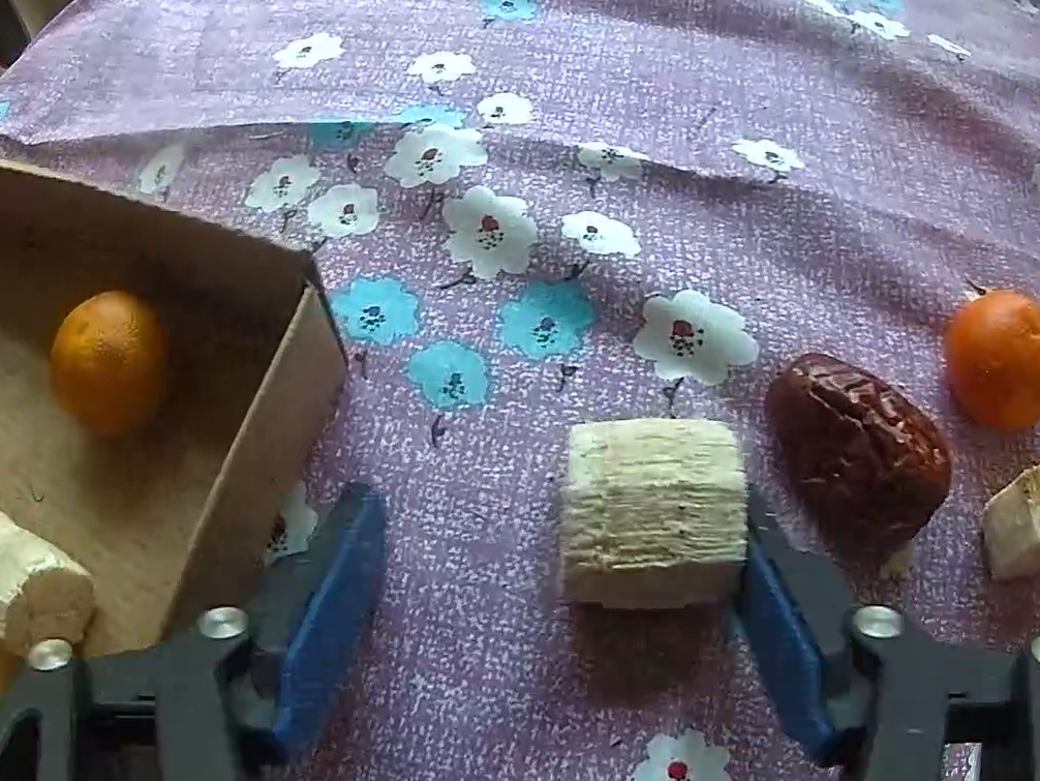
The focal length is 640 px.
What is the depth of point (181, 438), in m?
0.128
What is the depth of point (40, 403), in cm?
12.9
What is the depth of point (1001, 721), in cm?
5.7
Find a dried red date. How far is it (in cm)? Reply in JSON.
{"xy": [864, 460], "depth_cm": 11.0}
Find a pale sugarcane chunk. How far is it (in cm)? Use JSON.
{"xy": [652, 530], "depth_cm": 9.8}
